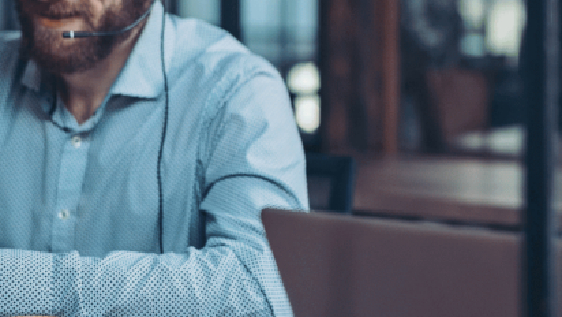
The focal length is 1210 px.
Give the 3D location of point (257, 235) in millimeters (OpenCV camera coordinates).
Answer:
(-32, 108, 1735)

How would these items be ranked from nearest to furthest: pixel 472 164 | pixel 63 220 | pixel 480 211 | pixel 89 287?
pixel 89 287 < pixel 63 220 < pixel 480 211 < pixel 472 164

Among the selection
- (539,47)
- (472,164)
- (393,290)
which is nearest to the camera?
(539,47)

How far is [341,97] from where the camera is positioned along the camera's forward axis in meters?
6.51

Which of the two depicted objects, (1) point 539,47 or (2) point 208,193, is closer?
(1) point 539,47

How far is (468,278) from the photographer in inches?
36.8

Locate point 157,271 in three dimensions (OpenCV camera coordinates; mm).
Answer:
(-158, 145, 1625)

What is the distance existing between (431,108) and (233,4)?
1193 mm

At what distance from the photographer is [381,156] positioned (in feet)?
21.0

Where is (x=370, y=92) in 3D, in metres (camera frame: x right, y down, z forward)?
(0.48, -0.35, 6.47)

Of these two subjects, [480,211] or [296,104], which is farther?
[296,104]

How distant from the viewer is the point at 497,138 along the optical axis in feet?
21.5

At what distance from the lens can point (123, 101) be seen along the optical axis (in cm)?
198

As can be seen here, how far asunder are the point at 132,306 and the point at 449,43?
5155mm

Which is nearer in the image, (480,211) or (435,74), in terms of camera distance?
(480,211)

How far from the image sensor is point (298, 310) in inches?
44.2

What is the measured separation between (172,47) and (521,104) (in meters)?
1.24

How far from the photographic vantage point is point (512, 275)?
902mm

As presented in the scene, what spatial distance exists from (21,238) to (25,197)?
7 cm

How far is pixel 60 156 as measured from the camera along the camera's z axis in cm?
199

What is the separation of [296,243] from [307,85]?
5.52 m

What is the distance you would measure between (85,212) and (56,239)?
63mm

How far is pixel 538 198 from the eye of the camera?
0.80 m
